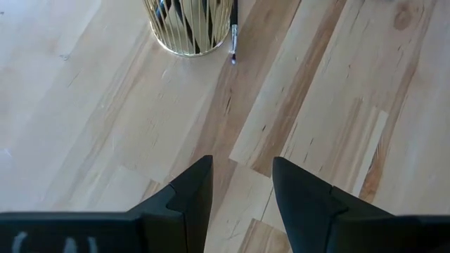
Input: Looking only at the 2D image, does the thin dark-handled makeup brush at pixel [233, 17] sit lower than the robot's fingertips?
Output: No.
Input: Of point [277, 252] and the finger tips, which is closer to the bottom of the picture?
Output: Point [277, 252].
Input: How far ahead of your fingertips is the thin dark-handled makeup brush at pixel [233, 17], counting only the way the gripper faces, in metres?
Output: ~0.157 m.
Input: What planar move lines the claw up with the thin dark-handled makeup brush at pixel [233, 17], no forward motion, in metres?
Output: Left: 0.004 m, up: 0.084 m.
